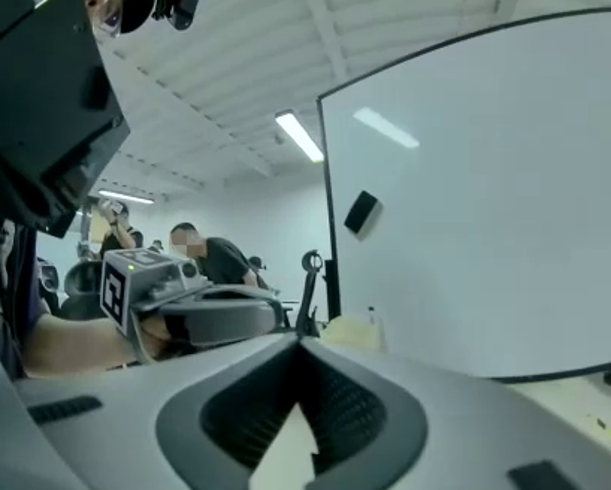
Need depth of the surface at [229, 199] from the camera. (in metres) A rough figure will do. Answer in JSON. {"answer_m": 4.20}
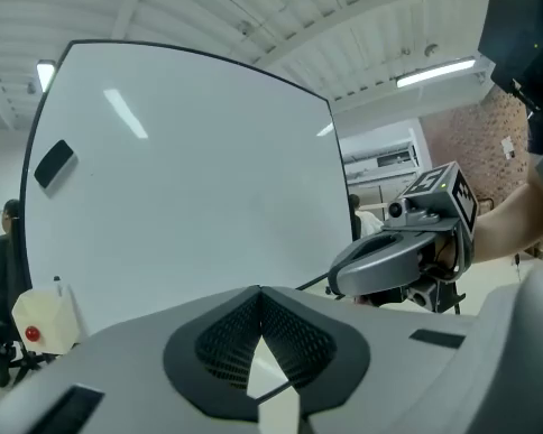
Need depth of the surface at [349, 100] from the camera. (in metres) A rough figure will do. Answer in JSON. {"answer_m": 2.39}
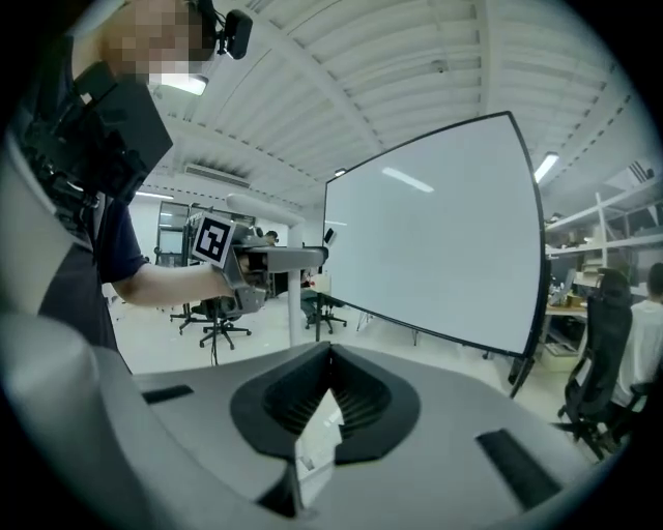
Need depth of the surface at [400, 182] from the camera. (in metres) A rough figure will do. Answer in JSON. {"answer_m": 0.67}
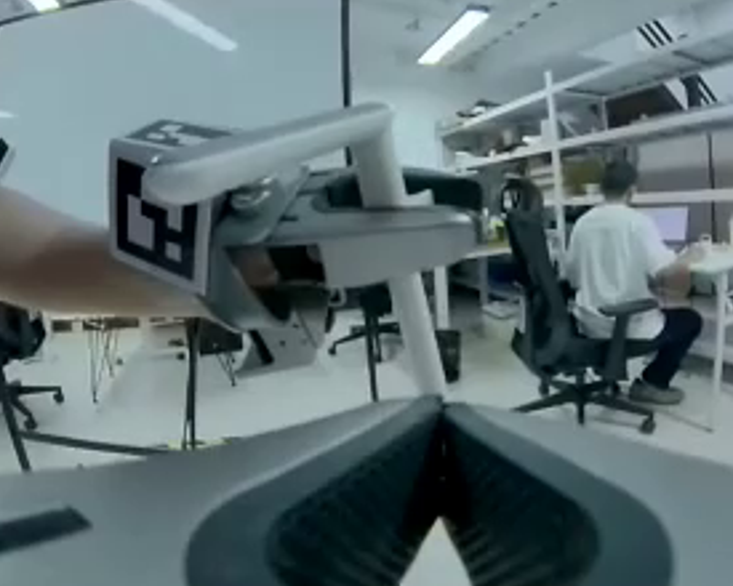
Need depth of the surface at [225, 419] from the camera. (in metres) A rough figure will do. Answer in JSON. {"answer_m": 2.18}
